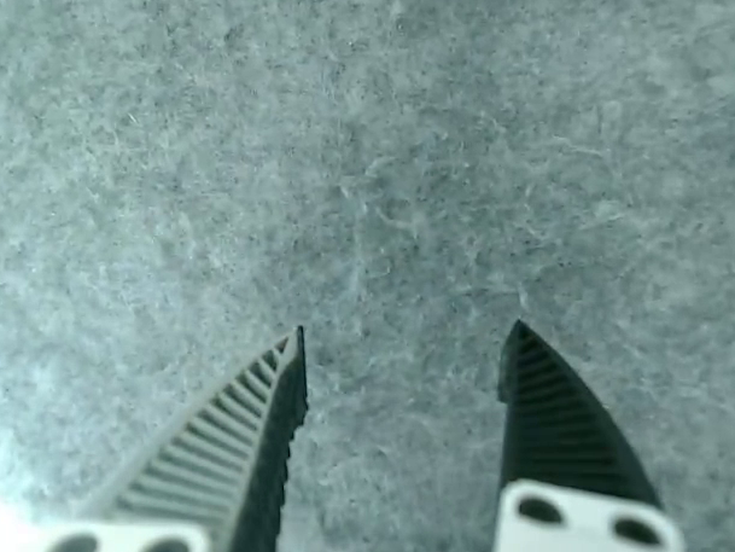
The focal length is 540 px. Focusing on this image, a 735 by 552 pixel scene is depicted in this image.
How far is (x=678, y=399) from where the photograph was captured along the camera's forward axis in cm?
16.8

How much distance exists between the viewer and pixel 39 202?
6.95 inches

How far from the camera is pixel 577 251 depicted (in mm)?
172

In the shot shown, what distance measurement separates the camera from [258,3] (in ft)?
0.594

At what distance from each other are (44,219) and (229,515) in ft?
0.461

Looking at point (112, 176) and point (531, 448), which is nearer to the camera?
point (531, 448)

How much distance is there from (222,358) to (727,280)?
0.159 m

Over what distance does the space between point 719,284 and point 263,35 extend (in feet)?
0.543

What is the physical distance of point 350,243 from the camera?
17.2 centimetres

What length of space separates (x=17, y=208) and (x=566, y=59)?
0.184m

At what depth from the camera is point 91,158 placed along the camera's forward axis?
0.177m

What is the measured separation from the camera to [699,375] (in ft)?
0.552

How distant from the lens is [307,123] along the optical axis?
0.579ft

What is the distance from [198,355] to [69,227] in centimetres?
5.9

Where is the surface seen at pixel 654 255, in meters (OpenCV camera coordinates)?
(0.090, -0.006, 0.172)

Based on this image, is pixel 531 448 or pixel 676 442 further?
pixel 676 442

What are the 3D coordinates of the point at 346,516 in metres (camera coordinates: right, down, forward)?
(-0.006, 0.073, 0.166)

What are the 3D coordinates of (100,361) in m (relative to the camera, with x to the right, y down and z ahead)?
(-0.084, 0.027, 0.171)

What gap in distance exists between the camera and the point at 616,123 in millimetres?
175

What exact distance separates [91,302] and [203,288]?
3.6 centimetres
